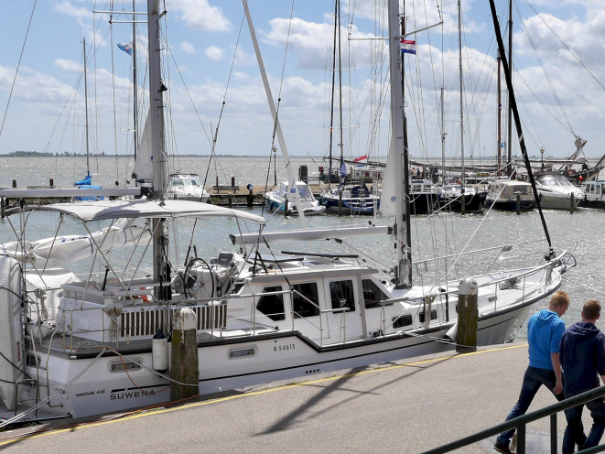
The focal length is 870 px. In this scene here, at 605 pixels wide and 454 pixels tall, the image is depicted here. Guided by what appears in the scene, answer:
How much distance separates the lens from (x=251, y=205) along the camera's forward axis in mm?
74565

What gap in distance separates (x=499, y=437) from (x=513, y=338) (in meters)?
11.0

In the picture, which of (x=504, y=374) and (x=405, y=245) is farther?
(x=405, y=245)

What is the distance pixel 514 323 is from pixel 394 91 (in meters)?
5.82

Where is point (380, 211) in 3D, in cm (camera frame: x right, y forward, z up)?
(176, 1983, 33)

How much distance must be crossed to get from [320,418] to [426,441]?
1.73 meters

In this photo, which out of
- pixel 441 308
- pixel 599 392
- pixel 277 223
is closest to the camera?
pixel 599 392

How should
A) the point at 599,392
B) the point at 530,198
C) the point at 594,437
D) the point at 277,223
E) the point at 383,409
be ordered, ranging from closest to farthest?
1. the point at 599,392
2. the point at 594,437
3. the point at 383,409
4. the point at 277,223
5. the point at 530,198

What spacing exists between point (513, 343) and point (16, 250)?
934cm

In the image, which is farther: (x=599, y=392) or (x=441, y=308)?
(x=441, y=308)

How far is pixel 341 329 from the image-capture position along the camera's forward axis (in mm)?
16145

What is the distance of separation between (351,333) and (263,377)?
246cm

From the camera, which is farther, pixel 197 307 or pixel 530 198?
pixel 530 198

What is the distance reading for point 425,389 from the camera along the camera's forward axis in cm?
1248

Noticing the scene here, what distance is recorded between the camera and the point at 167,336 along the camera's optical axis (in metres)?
13.7

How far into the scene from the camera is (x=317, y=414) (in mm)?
11395

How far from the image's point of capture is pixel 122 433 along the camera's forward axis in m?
11.0

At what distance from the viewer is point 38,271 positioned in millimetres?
17307

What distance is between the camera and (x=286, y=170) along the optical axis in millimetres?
18321

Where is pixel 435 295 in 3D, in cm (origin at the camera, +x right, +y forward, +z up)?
(259, 1700, -134)

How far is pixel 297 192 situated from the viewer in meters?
17.2

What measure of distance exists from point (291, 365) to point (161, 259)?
3.13 metres

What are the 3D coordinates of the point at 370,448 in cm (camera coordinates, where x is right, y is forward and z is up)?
(76, 975, -250)
